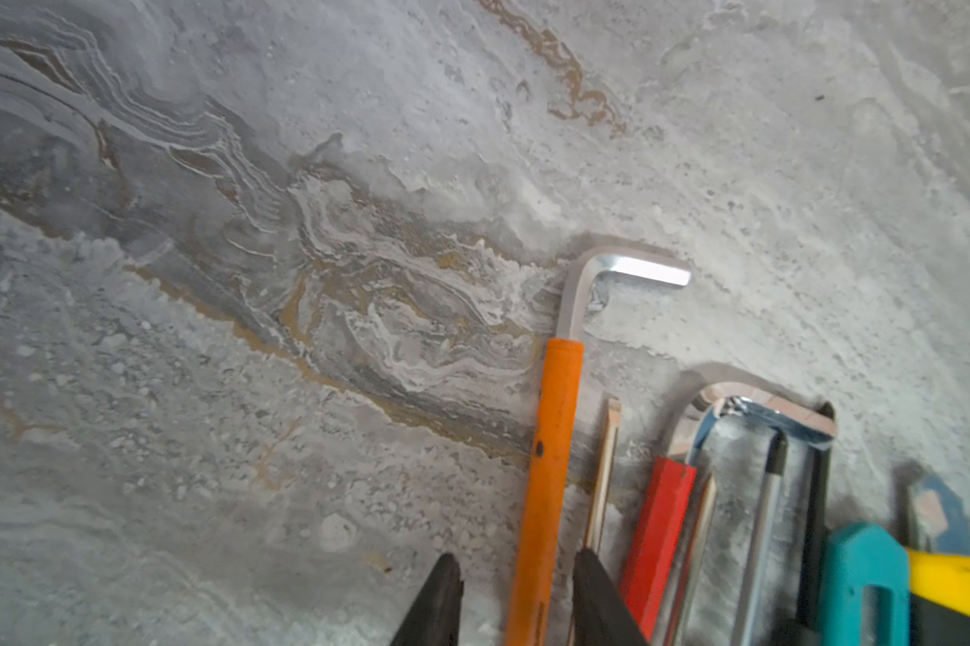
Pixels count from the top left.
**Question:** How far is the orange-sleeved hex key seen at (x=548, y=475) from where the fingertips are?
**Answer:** 3 centimeters.

